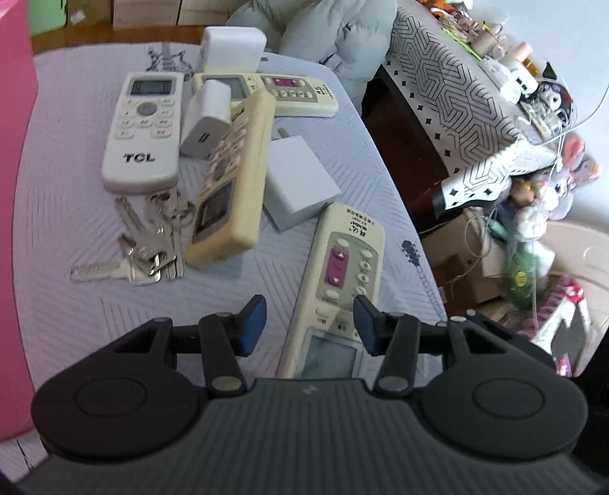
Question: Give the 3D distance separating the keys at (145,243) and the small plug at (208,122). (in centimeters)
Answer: 8.7 centimeters.

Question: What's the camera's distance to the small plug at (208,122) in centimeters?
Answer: 16.6 centimeters.

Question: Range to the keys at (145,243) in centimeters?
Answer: 15.3 centimeters.

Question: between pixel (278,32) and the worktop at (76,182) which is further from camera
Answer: Pixel (278,32).

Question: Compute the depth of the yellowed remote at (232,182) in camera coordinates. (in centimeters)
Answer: 14.4 centimeters.

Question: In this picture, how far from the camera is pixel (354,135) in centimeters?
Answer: 28.2 centimeters.

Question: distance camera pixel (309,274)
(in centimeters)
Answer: 17.8 centimeters.

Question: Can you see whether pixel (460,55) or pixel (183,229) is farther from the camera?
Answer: Pixel (460,55).

